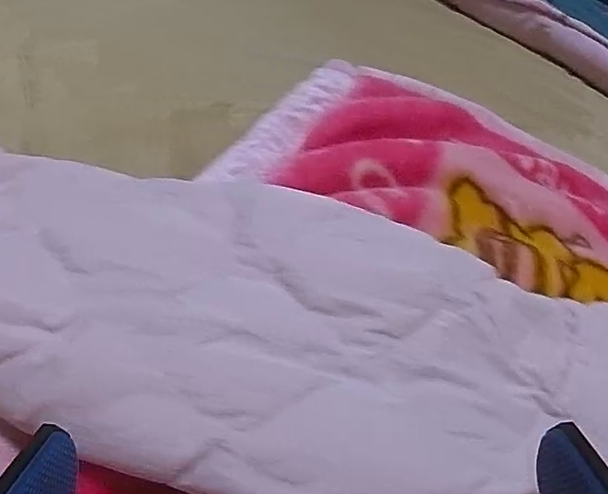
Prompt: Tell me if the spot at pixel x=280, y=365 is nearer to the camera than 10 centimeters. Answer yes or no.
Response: No.

